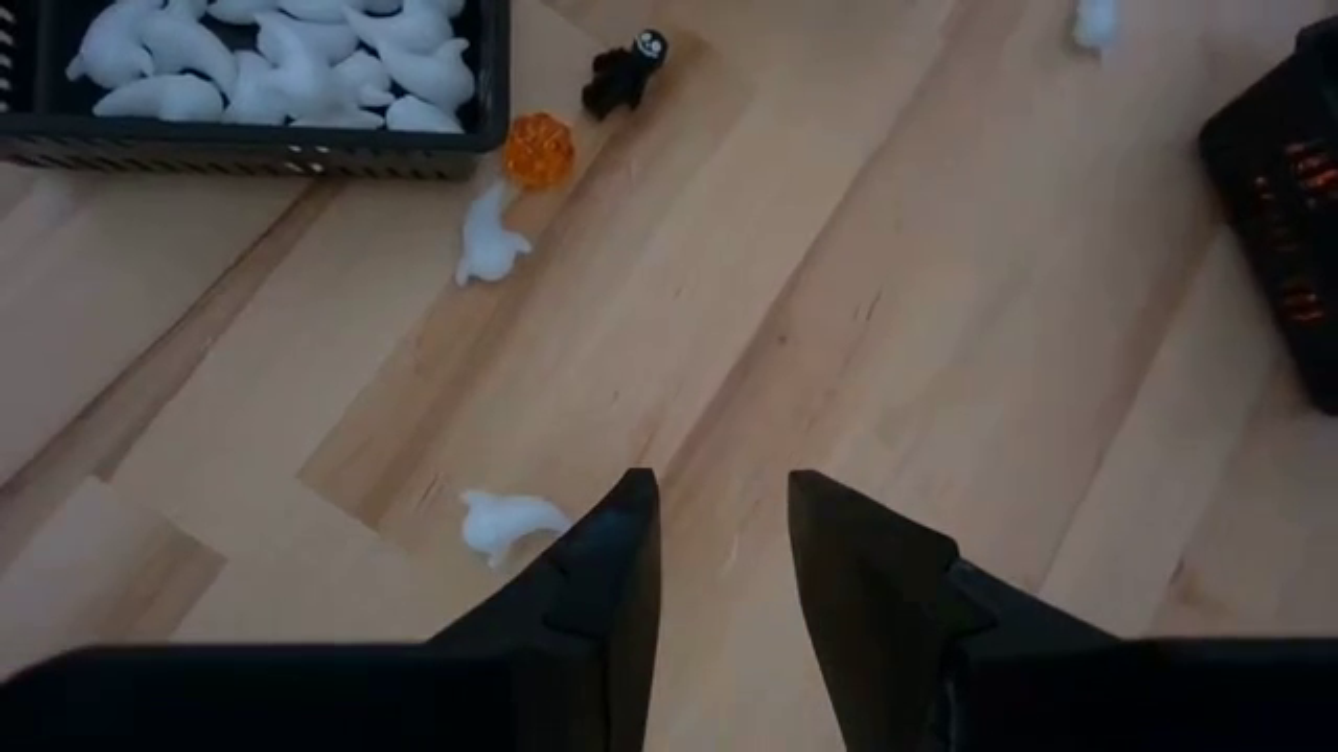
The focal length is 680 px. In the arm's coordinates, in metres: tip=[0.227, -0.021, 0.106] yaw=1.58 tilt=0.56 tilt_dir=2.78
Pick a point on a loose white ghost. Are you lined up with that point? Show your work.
Loose white ghost: at (509, 521)
Spot straight below the gripper: (628, 498)
Offset right in the picture ≈ -0.038 m
Offset up in the picture ≈ -0.008 m
Picture right, in the arm's axes = (cos(yaw), sin(yaw)) = (cos(1.58), sin(1.58)) = (-0.009, 1.000)
Picture up, in the arm's axes = (-sin(yaw), cos(yaw)) = (-1.000, -0.009)
Move = offset right * picture right + offset up * picture up = -0.038 * (-0.009, 1.000) + (-0.008) * (-1.000, -0.009) = (0.008, -0.038) m
New position = tip + move = (0.227, -0.021) + (0.008, -0.038) = (0.235, -0.059) m
Distance to move = sqrt(0.008^2 + (-0.038)^2) = 0.039 m
Lined up (within 0.02 m)? 0.039 >= 0.02, so no
